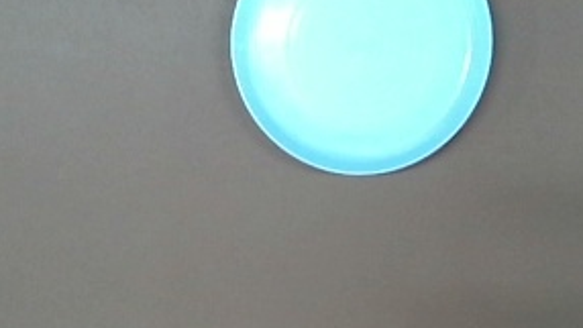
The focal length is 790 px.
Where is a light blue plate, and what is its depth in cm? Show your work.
Position in the image: (361, 21)
Endpoints: (231, 41), (492, 41)
Apparent size = 492 − 231 = 261 px
True size ≈ 18.6 cm
Distance = focal length × true size / apparent size = 790 × 18.6 / 261 = 56.3 cm
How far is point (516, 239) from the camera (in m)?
0.594
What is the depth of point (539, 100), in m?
0.576
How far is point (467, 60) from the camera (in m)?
0.562
